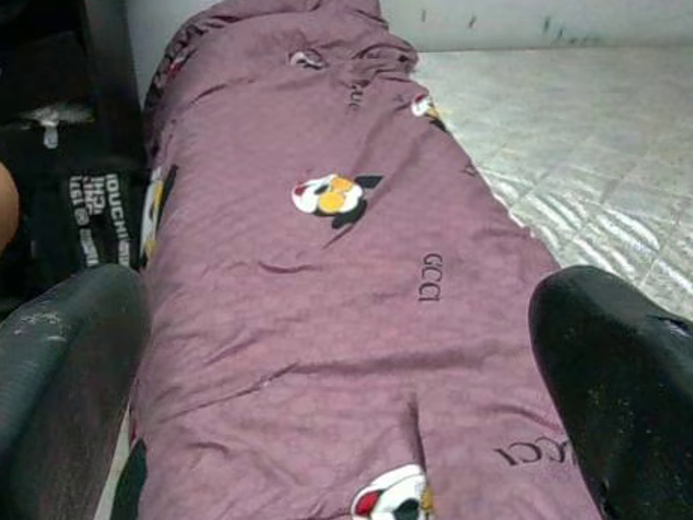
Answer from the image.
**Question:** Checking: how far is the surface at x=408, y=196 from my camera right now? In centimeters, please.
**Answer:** 80.3 centimeters, roughly.

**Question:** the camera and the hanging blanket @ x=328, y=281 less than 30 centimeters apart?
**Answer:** no

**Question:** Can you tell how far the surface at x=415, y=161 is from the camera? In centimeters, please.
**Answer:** 88.3 centimeters from the camera.

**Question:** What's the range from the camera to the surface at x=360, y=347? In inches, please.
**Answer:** 22.1 inches, roughly.

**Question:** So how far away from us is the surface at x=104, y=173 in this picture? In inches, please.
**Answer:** 41.6 inches, roughly.

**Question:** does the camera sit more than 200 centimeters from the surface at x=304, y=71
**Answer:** no

